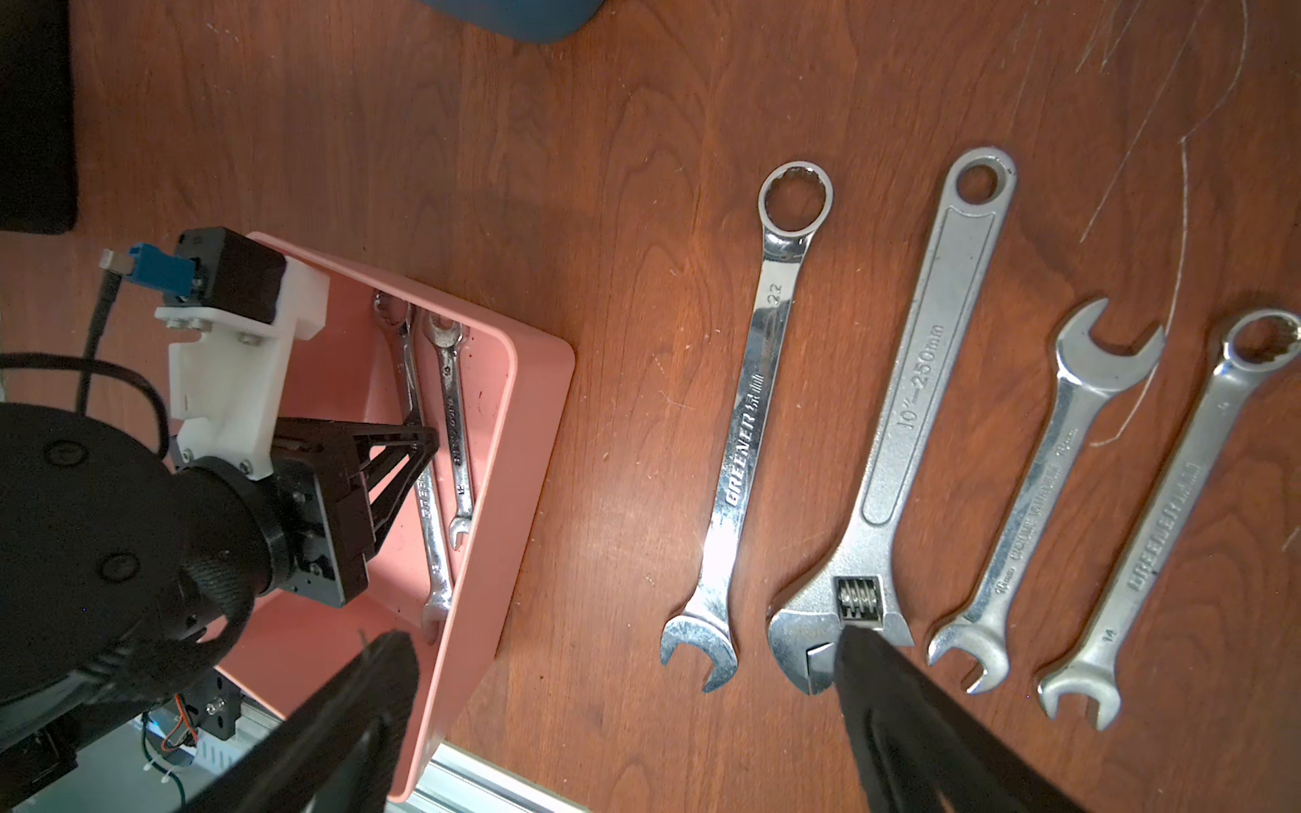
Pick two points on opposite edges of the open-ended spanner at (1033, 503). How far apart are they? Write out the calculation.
True span ≈ 13.5 cm
Endpoints: (962, 651), (1106, 352)
Span in the image = √((1106 - 962)² + (651 - 352)²) = 332 px
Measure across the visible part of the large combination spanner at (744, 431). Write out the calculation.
True span ≈ 23.8 cm
Endpoints: (700, 650), (800, 161)
Span in the image = √((800 - 700)² + (650 - 161)²) = 499 px
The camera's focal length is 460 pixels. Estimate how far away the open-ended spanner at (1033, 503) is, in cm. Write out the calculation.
Distance = focal length × true span / span in the image = 460 × 13.5 / 332 = 18.7 cm
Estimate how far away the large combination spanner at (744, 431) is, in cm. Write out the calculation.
Distance = focal length × true span / span in the image = 460 × 23.8 / 499 = 21.9 cm
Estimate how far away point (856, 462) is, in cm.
22.2
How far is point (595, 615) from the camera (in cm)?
27.7
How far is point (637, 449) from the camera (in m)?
0.254
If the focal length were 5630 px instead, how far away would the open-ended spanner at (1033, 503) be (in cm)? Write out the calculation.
Distance = focal length × true span / span in the image = 5630 × 13.5 / 332 = 228.9 cm
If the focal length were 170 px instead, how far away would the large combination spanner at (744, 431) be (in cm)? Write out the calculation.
Distance = focal length × true span / span in the image = 170 × 23.8 / 499 = 8.1 cm
